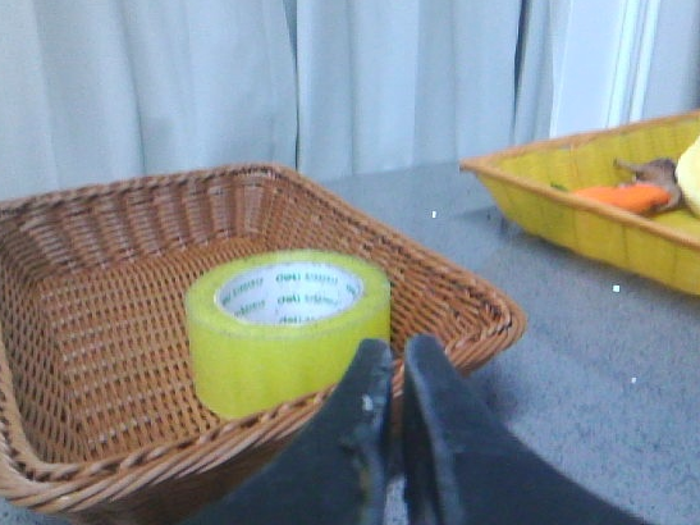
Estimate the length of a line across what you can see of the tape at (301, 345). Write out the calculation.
Physical size: about 10.9 cm
Edge pixels: (190, 353), (389, 290)
Apparent size = sqrt((389 - 190)^2 + (353 - 290)^2) = 209 px
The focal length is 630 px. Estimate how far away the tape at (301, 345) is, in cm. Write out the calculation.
Distance = focal length * physical size / apparent size = 630 * 10.9 / 209 = 32.9 cm
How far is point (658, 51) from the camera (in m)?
0.99
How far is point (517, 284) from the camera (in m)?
0.50
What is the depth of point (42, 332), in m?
0.40
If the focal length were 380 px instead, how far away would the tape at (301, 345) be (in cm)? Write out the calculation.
Distance = focal length * physical size / apparent size = 380 * 10.9 / 209 = 19.8 cm
